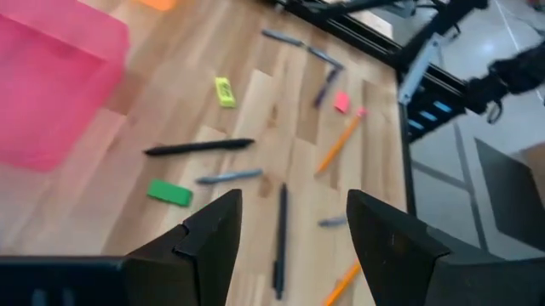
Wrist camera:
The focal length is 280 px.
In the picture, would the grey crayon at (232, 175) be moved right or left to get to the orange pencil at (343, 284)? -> right
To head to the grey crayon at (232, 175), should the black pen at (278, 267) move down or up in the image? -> up
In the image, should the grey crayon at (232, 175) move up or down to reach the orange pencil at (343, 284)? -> down
